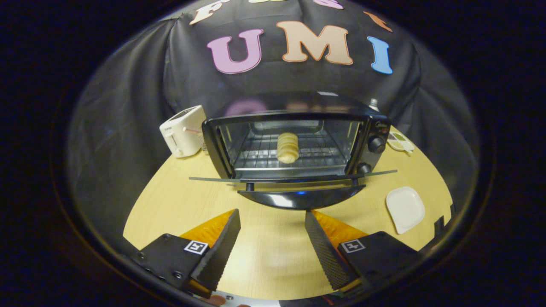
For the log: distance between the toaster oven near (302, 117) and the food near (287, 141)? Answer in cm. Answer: Best guess: 10.1 centimetres.
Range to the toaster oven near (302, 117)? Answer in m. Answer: Looks like 0.191 metres.
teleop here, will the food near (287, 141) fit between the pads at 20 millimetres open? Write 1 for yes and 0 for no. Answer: 0
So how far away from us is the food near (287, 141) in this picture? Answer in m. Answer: I'd say 0.287 metres.
